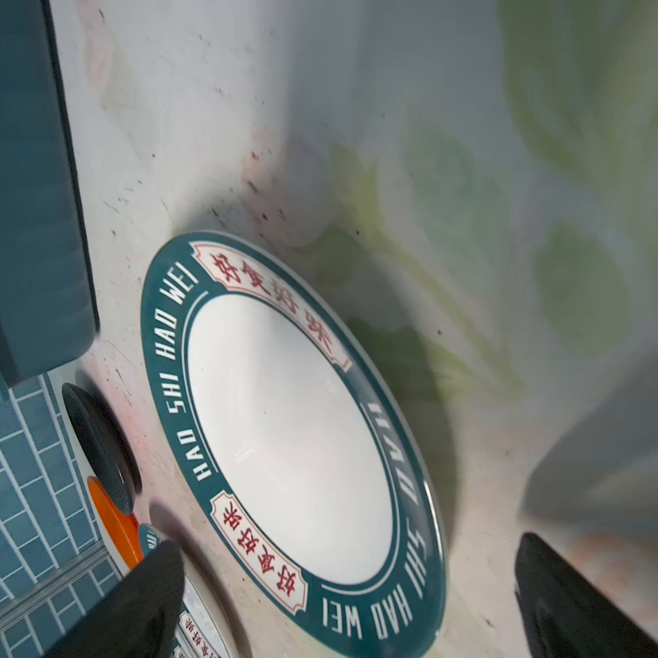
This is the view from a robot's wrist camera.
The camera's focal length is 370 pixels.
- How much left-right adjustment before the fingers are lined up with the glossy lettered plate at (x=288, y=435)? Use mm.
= left: 23
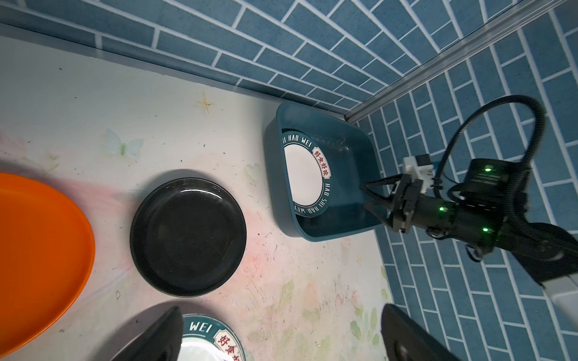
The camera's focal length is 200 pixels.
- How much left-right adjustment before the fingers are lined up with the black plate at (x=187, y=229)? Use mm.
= left: 133
